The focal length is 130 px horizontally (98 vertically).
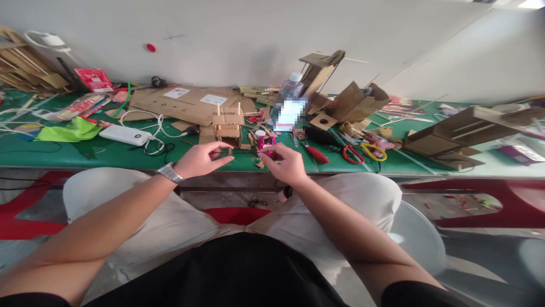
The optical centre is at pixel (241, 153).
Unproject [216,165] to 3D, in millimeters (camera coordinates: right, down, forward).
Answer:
(-57, 35, 303)

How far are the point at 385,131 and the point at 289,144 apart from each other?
43.3cm

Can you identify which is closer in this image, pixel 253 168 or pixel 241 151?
pixel 253 168

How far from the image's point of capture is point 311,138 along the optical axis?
499 mm

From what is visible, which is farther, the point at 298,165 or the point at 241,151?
the point at 241,151

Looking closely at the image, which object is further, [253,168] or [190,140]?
[190,140]

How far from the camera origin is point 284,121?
1.623 feet

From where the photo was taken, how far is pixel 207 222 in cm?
41.4

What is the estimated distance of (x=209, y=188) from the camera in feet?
3.419

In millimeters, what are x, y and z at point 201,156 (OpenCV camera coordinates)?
(-89, 10, 296)

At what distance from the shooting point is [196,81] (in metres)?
0.689

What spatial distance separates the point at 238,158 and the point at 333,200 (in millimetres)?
283

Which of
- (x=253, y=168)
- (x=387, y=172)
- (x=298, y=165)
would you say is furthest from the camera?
(x=387, y=172)

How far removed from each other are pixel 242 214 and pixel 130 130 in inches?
23.86

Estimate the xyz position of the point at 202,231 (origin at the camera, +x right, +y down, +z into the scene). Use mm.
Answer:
(-109, 285, 369)

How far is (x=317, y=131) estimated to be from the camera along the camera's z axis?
1.551 feet

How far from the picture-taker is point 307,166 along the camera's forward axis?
437 millimetres

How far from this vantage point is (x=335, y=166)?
17.74 inches

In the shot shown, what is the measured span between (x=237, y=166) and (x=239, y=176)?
0.733m

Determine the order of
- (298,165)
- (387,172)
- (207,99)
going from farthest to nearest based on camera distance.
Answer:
(207,99)
(387,172)
(298,165)

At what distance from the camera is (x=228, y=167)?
40.9cm

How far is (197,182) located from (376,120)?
1.232 metres

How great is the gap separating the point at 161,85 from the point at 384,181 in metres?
0.947
